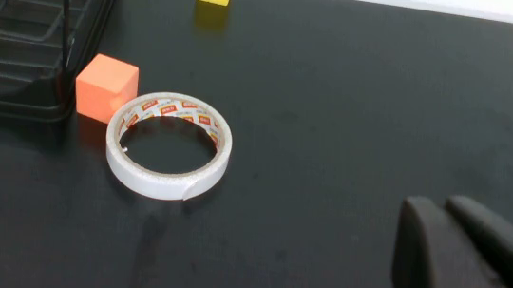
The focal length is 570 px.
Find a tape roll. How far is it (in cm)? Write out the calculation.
Location: (169, 186)
Edges: (107, 146), (231, 146)
Size in the image = 231 - 107 = 124 px
Physical size ≈ 9.2 cm
Depth = focal length · physical size / size in the image = 570 · 9.2 / 124 = 42.3 cm
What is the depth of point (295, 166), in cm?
45.9
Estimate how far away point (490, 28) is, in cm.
67.9
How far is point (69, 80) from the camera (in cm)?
46.5
